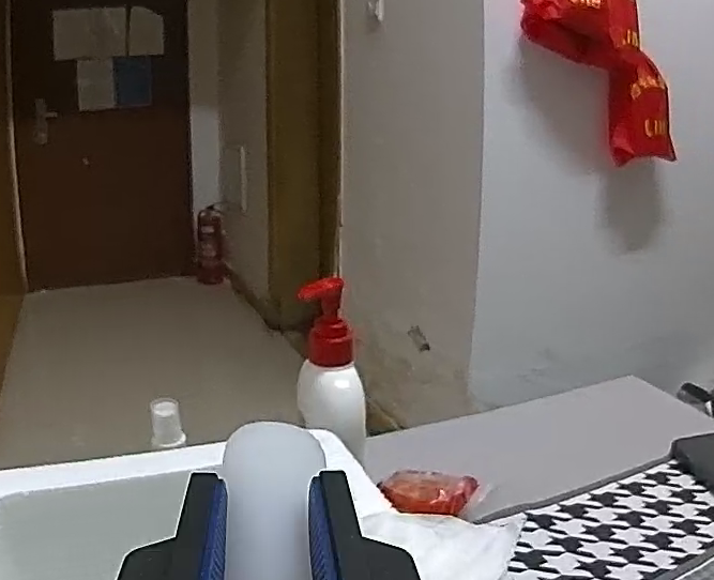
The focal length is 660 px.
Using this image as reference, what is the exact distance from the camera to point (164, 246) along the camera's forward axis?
3849 millimetres

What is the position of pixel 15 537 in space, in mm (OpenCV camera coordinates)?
(-137, 101, 229)

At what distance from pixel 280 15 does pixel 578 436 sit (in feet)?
8.20

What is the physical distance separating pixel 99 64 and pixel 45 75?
1.037 feet

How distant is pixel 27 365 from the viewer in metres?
2.55

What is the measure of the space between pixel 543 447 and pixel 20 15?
12.106 feet

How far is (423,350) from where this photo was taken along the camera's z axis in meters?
1.81

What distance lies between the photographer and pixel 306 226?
2940 mm

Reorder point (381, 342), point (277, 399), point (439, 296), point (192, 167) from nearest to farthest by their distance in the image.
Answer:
point (439, 296) < point (381, 342) < point (277, 399) < point (192, 167)

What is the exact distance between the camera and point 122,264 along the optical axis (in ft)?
12.38

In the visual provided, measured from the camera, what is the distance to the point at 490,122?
1444 mm

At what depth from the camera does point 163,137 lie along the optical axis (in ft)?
12.06

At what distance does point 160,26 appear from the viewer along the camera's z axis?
349.2 cm

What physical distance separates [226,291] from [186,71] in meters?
1.32

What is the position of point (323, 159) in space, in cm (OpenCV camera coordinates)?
(-12.7, -52.3, 262.1)

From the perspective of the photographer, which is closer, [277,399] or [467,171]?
[467,171]

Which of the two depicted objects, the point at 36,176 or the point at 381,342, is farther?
the point at 36,176
